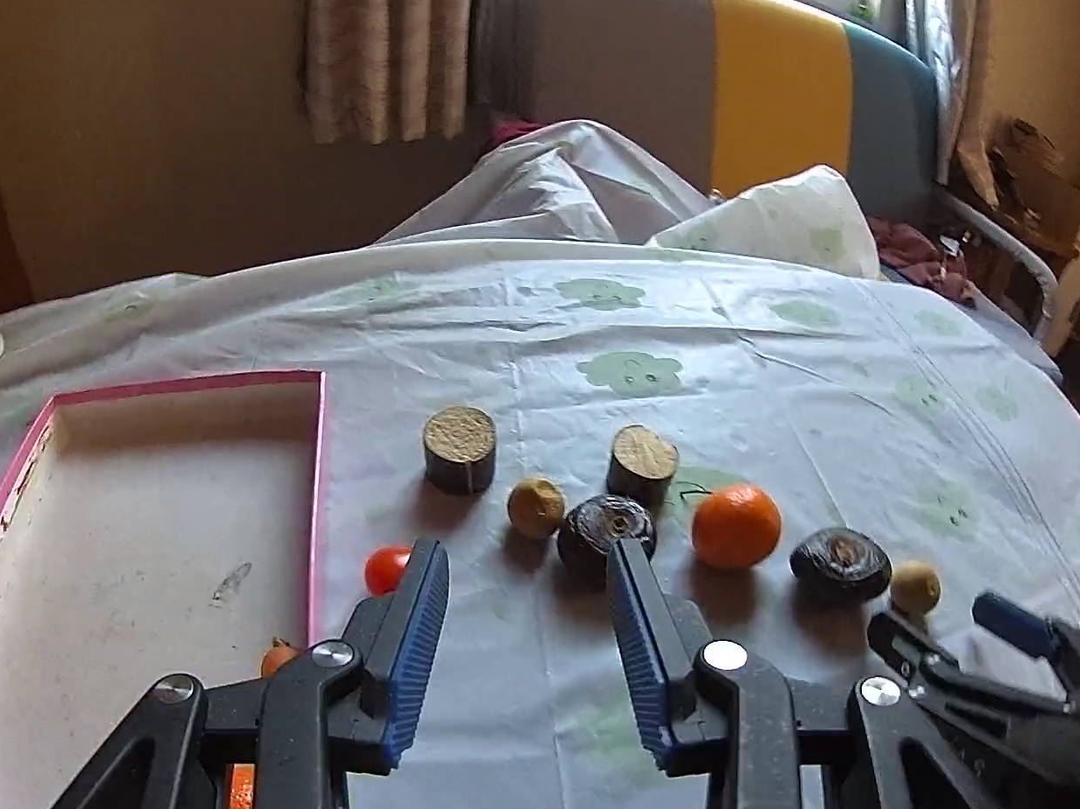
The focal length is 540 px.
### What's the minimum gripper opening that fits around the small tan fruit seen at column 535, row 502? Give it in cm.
Roughly 2.5 cm.

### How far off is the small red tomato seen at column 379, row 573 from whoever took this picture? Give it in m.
I'd say 0.196 m.

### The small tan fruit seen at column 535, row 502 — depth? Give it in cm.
Around 22.8 cm.

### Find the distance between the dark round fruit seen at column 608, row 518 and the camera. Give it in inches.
8.8 in.

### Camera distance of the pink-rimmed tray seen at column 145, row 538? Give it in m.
It's about 0.208 m away.

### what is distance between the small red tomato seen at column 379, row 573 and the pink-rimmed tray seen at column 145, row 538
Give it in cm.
Somewhere around 12.8 cm.

